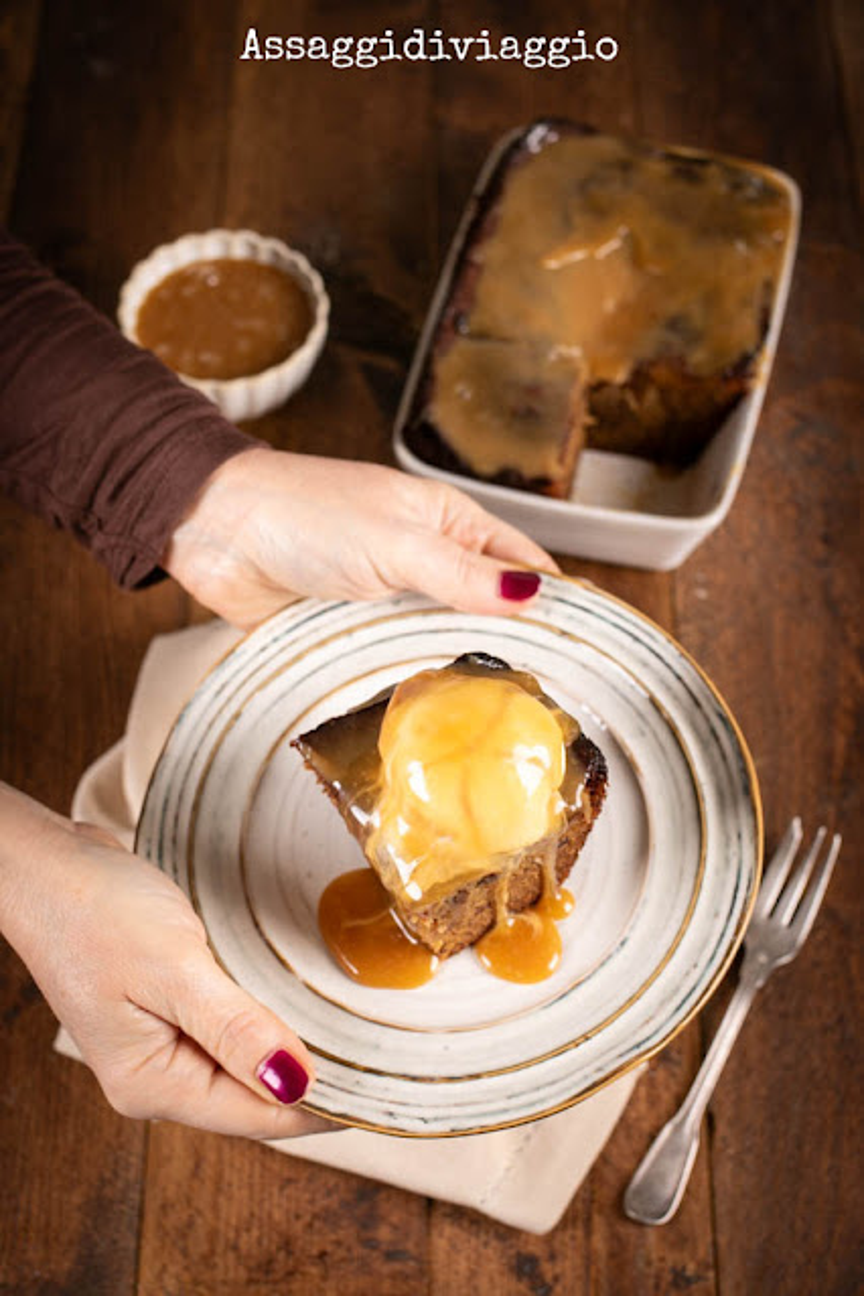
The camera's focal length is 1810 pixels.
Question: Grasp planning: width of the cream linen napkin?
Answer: 240 mm

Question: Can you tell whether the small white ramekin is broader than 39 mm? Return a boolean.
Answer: true

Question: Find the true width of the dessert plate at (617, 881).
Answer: 213 mm

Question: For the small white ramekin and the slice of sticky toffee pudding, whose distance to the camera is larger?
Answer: the small white ramekin

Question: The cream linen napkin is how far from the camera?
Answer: 652 mm

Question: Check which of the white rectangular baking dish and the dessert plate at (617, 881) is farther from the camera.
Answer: the white rectangular baking dish

